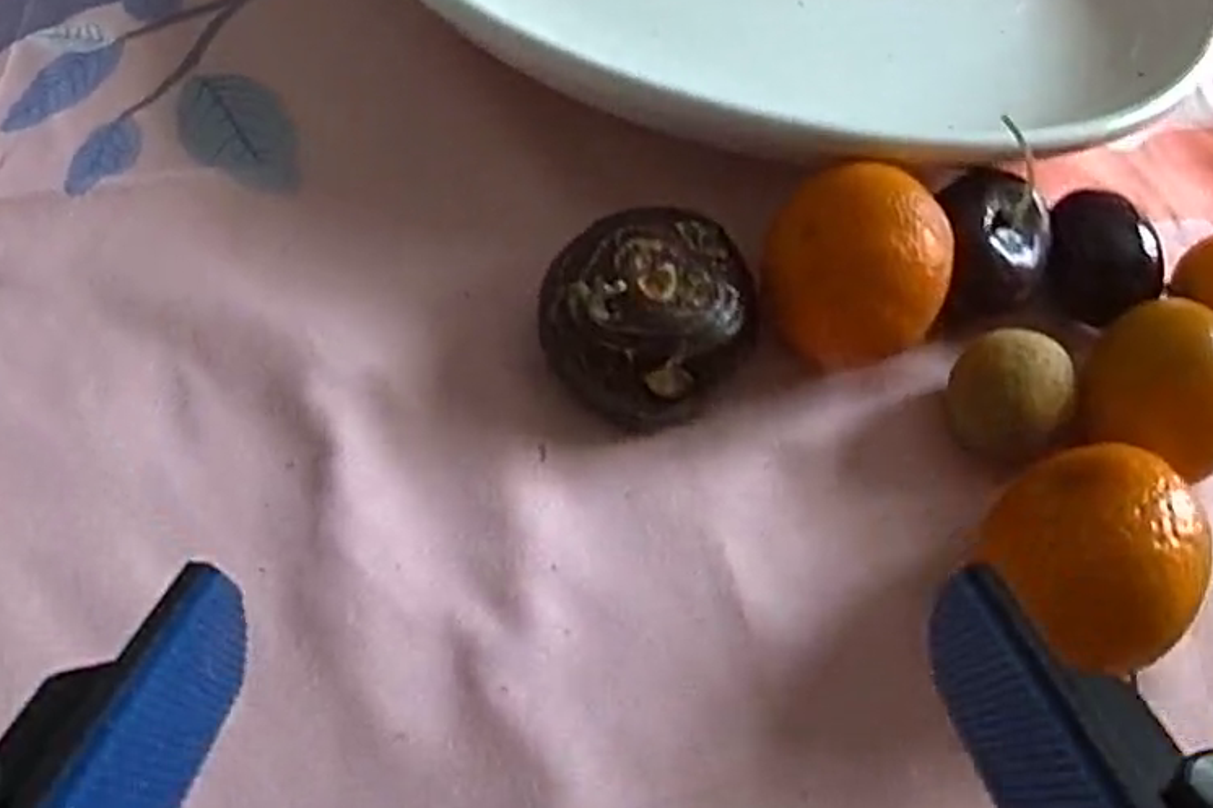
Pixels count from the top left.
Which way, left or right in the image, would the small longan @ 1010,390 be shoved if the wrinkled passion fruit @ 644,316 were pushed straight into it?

right

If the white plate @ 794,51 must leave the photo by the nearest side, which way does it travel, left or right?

right

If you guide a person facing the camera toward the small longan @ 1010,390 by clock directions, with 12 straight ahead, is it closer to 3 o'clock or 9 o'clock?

9 o'clock

